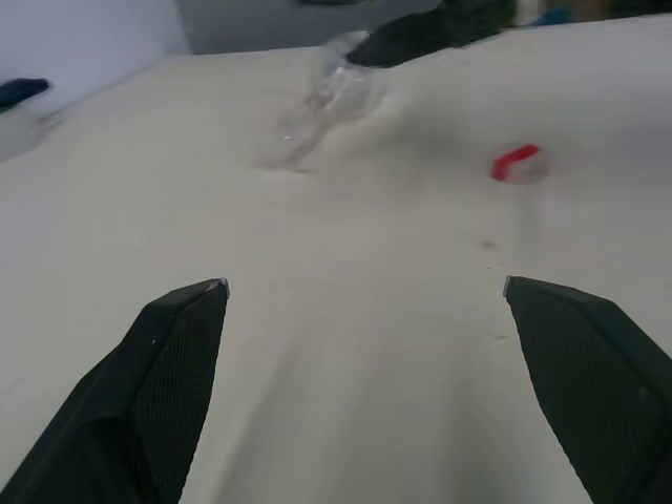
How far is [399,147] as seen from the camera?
357mm

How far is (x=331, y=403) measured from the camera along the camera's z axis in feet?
0.611

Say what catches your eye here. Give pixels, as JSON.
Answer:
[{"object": "wine glass", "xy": [314, 110]}, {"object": "red band", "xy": [516, 155]}]

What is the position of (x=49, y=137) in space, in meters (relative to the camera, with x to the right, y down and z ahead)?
(-0.380, -0.157, 0.544)

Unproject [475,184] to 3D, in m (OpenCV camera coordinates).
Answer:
(0.101, -0.052, 0.301)

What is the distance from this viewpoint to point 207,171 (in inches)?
15.12

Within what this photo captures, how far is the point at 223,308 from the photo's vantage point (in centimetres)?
10.1

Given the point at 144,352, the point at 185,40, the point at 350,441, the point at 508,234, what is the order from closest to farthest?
the point at 144,352 < the point at 350,441 < the point at 508,234 < the point at 185,40

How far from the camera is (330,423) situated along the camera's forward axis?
0.585 ft

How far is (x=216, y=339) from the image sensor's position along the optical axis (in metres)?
0.093

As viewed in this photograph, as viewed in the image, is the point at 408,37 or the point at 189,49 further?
the point at 189,49

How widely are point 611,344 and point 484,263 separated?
0.179 metres

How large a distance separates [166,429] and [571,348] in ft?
0.237

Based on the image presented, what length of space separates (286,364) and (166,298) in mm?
134

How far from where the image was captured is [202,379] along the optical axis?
83 mm

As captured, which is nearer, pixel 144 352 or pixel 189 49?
pixel 144 352

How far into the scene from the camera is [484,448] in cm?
15.0

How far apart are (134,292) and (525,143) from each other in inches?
12.22
